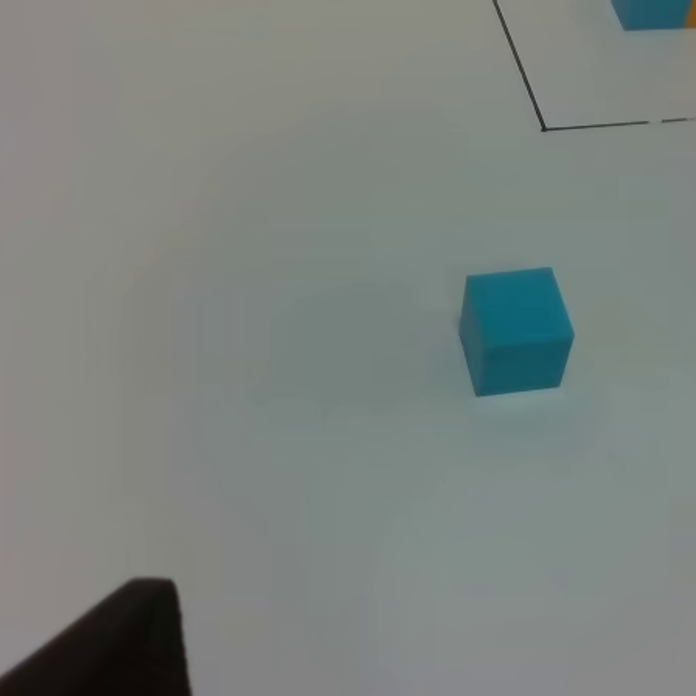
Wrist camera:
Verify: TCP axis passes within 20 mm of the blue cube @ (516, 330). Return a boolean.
False
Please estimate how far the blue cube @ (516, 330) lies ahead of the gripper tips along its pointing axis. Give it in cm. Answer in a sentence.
In the pointing direction, the distance still to close between the jaws and the blue cube @ (516, 330) is 24.2 cm.
